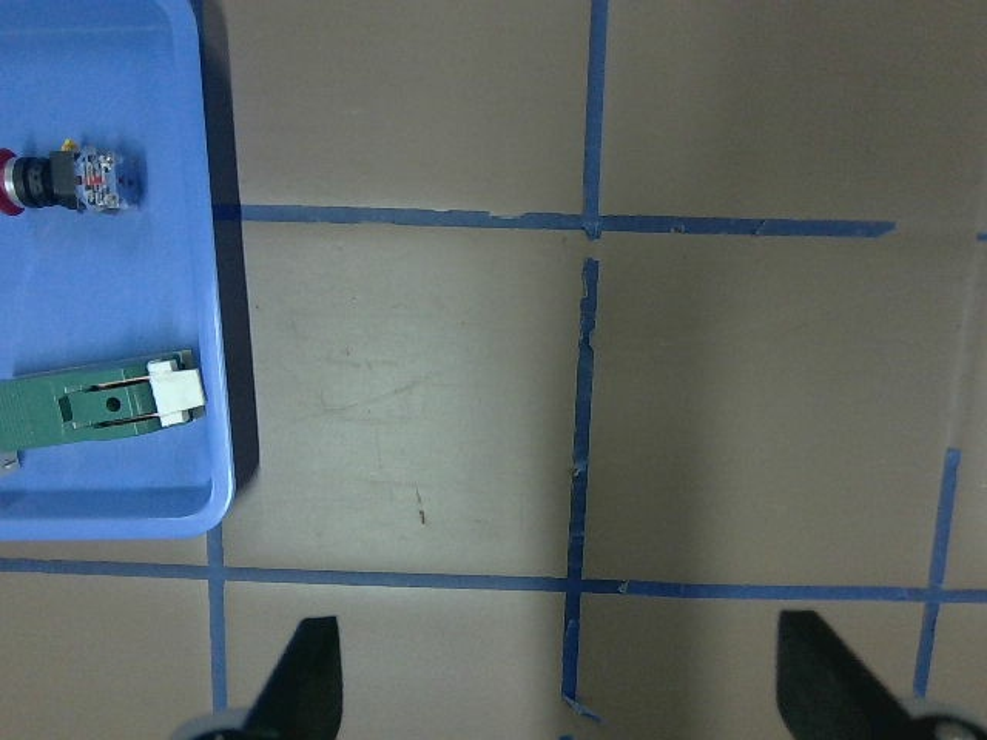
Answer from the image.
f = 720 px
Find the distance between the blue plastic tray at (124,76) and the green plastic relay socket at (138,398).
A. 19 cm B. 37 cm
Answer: A
